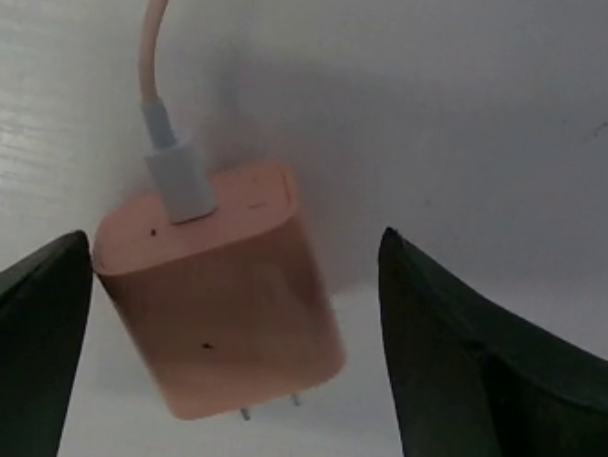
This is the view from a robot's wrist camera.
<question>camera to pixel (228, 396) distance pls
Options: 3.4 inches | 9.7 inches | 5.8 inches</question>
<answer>5.8 inches</answer>
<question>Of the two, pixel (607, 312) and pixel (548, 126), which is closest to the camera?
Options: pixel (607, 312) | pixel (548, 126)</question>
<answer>pixel (548, 126)</answer>
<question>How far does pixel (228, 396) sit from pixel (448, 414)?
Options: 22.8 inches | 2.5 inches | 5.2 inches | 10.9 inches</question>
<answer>2.5 inches</answer>
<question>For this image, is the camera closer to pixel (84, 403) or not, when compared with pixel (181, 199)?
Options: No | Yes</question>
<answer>No</answer>
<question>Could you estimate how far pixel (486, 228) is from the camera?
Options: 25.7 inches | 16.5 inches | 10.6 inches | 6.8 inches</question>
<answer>6.8 inches</answer>
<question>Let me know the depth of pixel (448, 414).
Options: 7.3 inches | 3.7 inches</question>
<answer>3.7 inches</answer>
